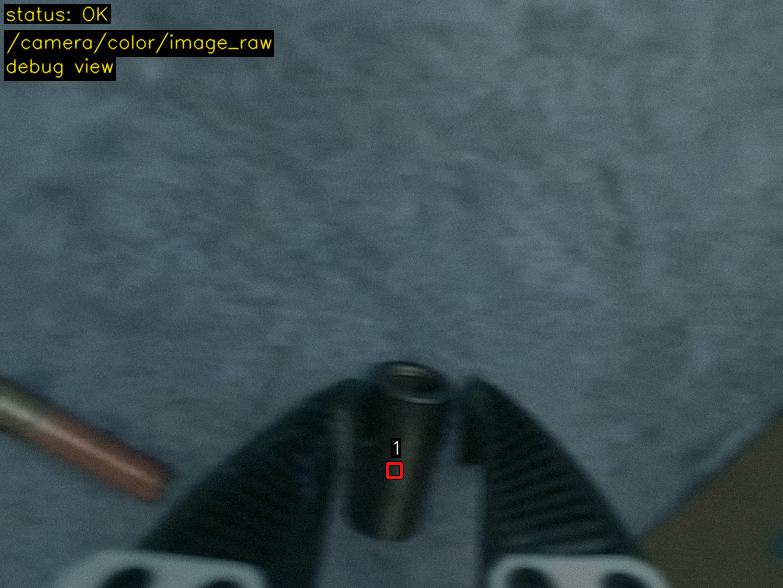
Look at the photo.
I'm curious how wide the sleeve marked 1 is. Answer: Roughly 1.6cm.
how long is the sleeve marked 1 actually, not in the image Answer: around 3.7cm
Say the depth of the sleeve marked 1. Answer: 11.0cm or so.
